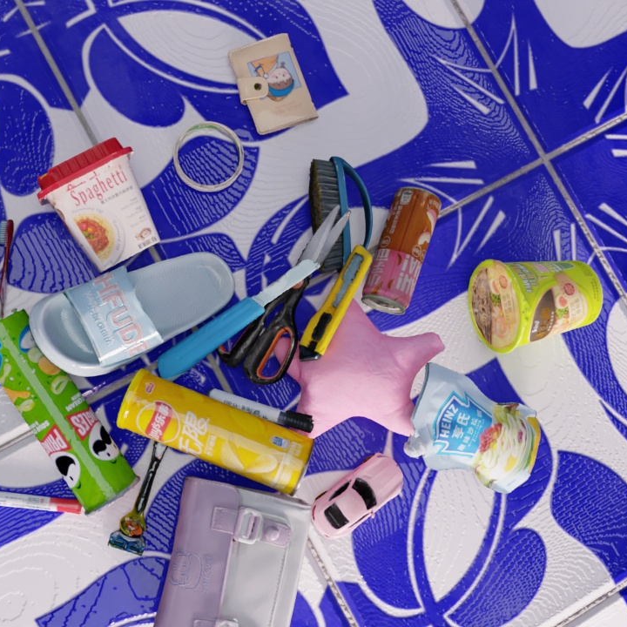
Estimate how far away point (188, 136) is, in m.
0.96
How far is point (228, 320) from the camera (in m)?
0.91
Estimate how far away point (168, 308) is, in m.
0.85
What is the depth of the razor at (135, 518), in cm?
91.1
